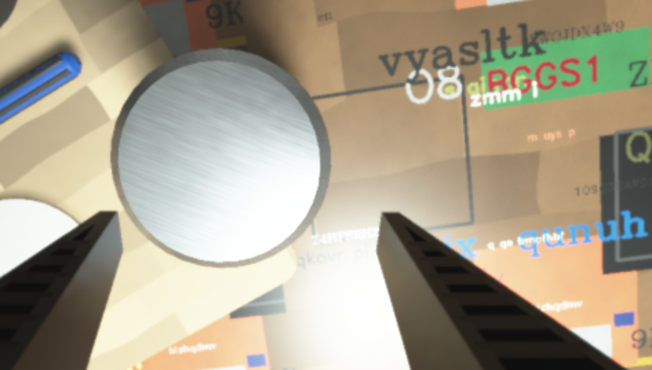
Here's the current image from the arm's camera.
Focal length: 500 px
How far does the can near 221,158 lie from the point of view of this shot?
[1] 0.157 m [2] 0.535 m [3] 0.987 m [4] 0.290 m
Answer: [1] 0.157 m
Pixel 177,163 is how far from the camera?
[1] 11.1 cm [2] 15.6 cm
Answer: [2] 15.6 cm
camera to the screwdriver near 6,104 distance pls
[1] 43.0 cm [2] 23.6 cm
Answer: [2] 23.6 cm
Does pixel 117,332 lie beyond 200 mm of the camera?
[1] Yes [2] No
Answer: [1] Yes
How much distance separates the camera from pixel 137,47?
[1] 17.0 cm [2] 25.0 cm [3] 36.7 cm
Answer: [2] 25.0 cm
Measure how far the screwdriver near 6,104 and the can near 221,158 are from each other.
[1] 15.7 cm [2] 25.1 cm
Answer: [1] 15.7 cm
